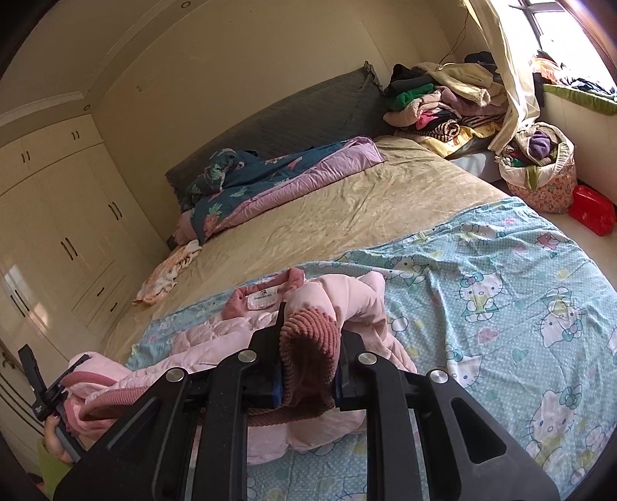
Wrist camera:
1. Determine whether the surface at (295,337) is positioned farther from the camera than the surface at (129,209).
No
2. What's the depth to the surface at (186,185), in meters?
2.02 m
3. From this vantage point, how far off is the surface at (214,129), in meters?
1.95 m
